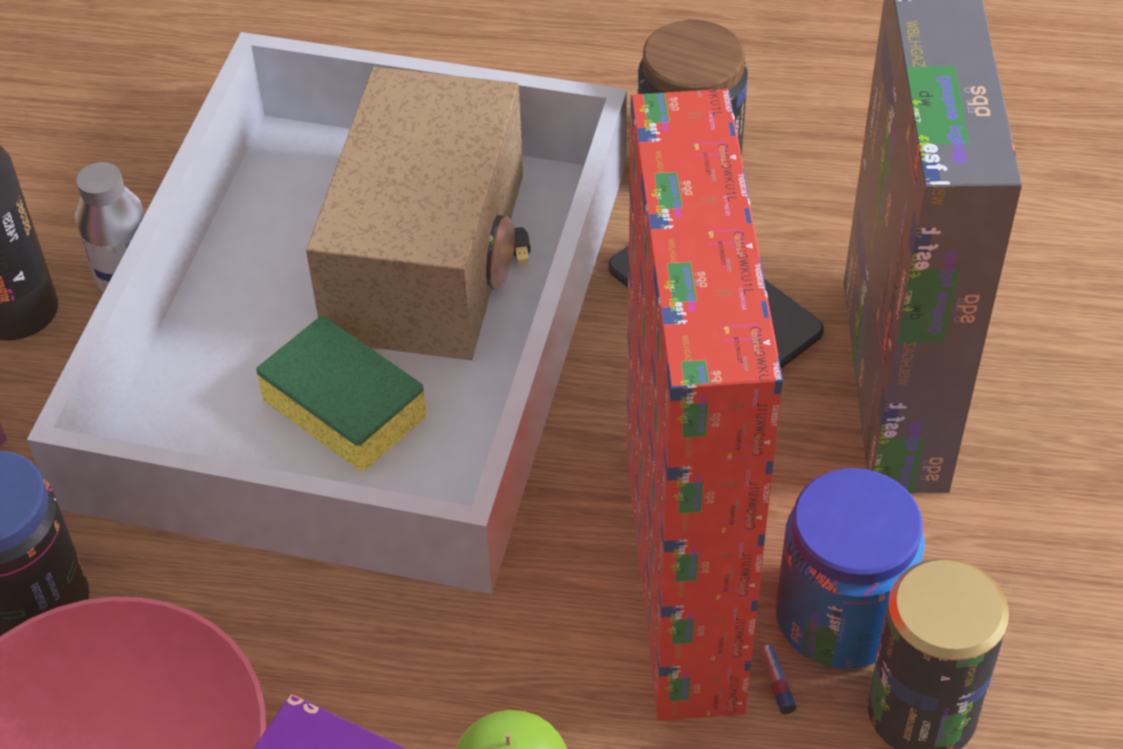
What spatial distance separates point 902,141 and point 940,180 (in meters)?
0.078

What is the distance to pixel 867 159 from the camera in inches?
49.16

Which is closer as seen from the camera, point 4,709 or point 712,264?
point 712,264

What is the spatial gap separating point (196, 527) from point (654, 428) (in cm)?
36.7

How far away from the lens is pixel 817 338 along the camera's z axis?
1334 mm

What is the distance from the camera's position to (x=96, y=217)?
130.6cm

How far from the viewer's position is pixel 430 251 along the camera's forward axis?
1266 millimetres

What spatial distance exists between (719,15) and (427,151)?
354 mm

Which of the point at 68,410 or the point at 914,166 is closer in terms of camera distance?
the point at 914,166

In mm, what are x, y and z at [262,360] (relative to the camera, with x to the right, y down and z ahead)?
(-209, -10, 1334)

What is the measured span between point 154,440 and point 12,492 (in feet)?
0.587

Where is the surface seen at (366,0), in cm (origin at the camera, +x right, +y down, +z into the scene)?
(-16.2, -31.1, 158.4)

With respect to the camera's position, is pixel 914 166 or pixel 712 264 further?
pixel 914 166

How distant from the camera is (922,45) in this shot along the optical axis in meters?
1.106

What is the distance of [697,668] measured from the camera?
1106mm

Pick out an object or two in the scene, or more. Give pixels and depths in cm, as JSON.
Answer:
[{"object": "box", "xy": [927, 235], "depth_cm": 106.4}, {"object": "sponge", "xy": [342, 393], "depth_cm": 126.8}]

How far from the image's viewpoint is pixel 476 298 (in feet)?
4.315

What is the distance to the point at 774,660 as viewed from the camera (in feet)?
3.817
